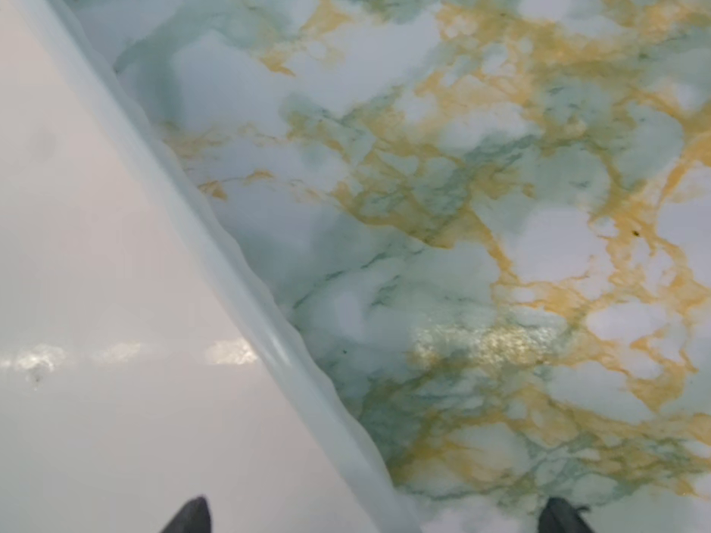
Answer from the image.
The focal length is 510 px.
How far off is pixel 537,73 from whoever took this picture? It's about 6.1 inches away.
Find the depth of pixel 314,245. 6.2 inches.
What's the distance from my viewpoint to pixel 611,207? It's about 6.1 inches away.
